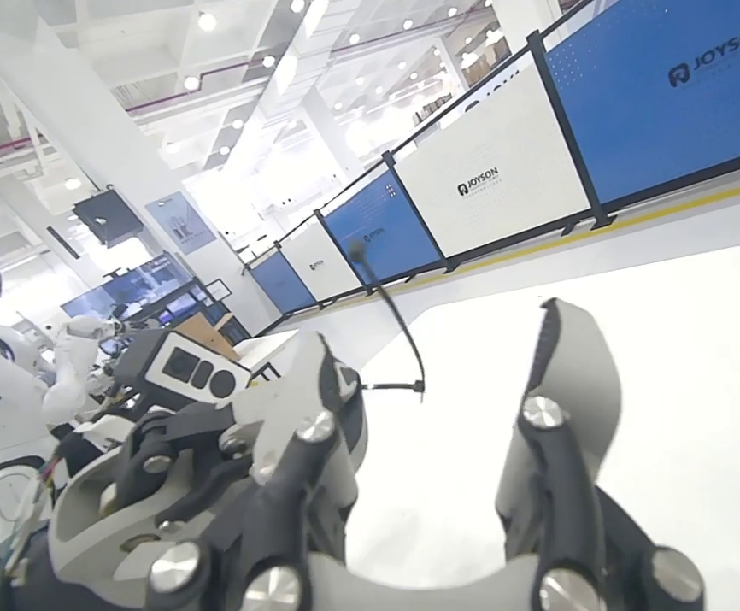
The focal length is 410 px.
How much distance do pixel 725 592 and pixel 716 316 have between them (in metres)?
0.228

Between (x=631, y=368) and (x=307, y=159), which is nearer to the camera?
(x=631, y=368)

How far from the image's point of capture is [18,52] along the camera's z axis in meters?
4.444

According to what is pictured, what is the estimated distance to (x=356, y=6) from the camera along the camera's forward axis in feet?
17.528

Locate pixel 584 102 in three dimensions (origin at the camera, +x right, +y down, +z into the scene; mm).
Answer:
(1174, -1086, 1994)

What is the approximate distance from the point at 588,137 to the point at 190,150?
5497 millimetres

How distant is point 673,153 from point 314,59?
204.28 inches

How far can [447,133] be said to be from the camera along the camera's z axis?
2.681m

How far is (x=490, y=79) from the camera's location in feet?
7.572

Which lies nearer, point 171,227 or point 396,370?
point 396,370

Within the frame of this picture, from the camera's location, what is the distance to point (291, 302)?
17.755 feet

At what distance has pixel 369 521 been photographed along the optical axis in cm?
32.9

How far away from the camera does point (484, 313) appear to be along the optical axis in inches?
22.75

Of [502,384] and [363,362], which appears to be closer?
[502,384]

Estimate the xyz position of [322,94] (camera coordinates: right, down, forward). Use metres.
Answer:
(-0.558, -2.985, 5.989)

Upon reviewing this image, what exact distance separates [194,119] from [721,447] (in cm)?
678.1

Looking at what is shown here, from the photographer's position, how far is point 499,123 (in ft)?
7.827
